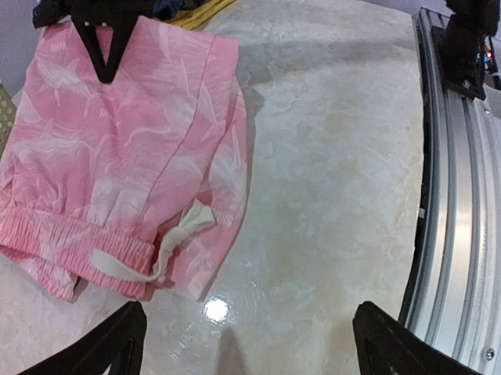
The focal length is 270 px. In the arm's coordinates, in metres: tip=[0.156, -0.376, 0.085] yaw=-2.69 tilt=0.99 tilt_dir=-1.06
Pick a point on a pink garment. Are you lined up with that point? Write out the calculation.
Pink garment: pixel (166, 119)
Spot straight below the gripper: (259, 326)
Gap right in the image ~ -0.074 m
Gap up in the image ~ 0.153 m
Image right, in the arm's axes = (cos(yaw), sin(yaw)) = (cos(-2.69), sin(-2.69)) = (-0.900, -0.436)
Image up, in the arm's axes = (-sin(yaw), cos(yaw)) = (0.436, -0.900)
Move = gap right * image right + gap up * image up = -0.074 * (-0.900, -0.436) + 0.153 * (0.436, -0.900) = (0.133, -0.105) m
Goal = tip + move = (0.156, -0.376) + (0.133, -0.105) = (0.289, -0.481) m
Length of the move = sqrt(0.133**2 + (-0.105)**2) = 0.169 m
Lined up (within 0.02 m)? 0.169 >= 0.02, so no
